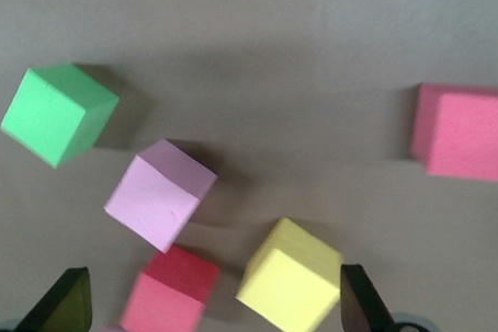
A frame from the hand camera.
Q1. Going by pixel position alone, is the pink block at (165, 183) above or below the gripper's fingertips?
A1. above

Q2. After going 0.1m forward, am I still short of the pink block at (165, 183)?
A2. yep

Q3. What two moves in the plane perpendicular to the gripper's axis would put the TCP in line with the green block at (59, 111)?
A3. left: 0.138m, up: 0.045m

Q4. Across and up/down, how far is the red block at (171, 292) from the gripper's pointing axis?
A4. left: 0.050m, down: 0.112m

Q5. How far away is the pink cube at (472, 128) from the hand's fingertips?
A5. 0.217m

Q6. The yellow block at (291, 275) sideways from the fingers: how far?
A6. right: 0.050m

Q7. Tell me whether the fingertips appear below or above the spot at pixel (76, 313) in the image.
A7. above

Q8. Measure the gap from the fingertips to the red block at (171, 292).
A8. 0.226m

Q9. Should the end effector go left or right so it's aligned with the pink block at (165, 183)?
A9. left

